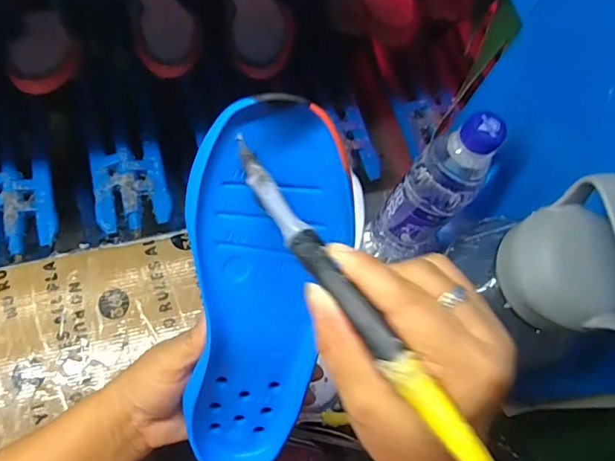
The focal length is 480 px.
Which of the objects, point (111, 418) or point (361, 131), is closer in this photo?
point (111, 418)

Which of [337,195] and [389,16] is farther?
[389,16]

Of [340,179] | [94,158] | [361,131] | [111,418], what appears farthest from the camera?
[361,131]

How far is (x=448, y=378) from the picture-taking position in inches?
7.20

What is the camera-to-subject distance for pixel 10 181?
1.953ft

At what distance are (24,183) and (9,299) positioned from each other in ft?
0.564

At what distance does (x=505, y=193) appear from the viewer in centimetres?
46.8

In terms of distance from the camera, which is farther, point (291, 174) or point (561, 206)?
point (561, 206)

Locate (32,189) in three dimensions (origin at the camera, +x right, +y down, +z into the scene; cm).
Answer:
(-35.7, -5.3, 60.3)

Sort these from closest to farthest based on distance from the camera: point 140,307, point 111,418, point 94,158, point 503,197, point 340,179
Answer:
1. point 340,179
2. point 111,418
3. point 503,197
4. point 140,307
5. point 94,158

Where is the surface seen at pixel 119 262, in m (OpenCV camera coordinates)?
(-0.216, 0.037, 0.535)

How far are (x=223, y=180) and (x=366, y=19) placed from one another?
471mm

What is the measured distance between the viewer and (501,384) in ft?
0.605

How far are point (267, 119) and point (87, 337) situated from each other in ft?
1.253

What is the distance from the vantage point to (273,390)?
310mm

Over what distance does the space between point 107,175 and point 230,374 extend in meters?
0.419

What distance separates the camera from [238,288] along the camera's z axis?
11.04 inches

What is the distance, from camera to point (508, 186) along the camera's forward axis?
46.5 cm

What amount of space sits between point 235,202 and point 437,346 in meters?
0.136

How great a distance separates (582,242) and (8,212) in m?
0.601

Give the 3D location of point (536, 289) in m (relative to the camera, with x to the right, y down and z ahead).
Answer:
(0.138, 0.037, 0.307)

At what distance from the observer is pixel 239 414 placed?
0.312 m

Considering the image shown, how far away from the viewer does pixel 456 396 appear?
0.594 ft
